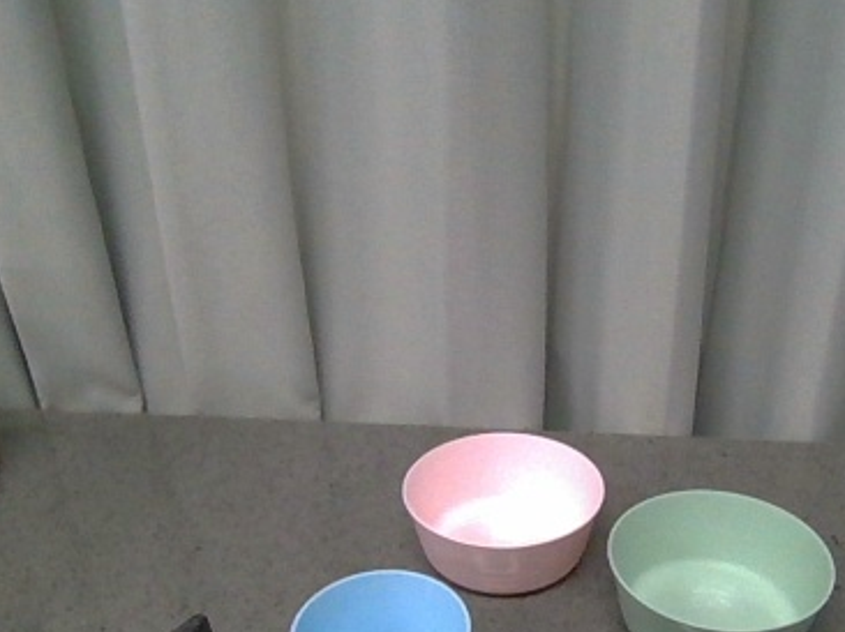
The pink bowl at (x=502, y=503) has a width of 4.5 inches.
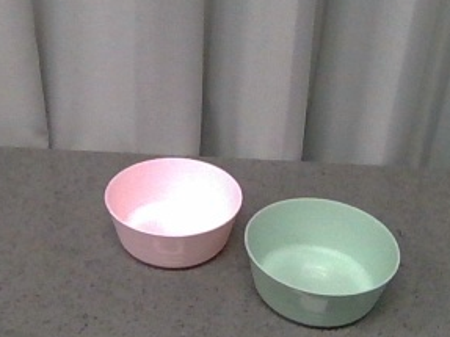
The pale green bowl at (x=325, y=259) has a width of 4.6 inches.
